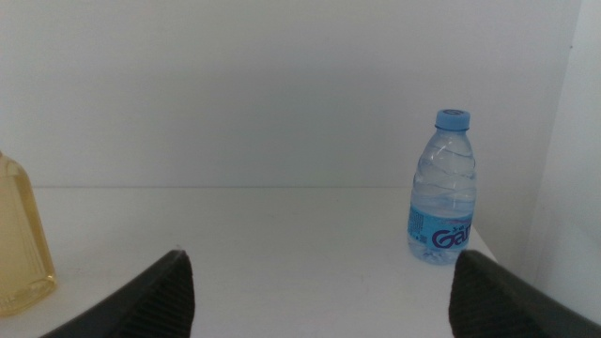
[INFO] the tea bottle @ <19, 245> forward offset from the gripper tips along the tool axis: 23.9 centimetres
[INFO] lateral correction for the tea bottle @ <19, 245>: left by 26.4 centimetres
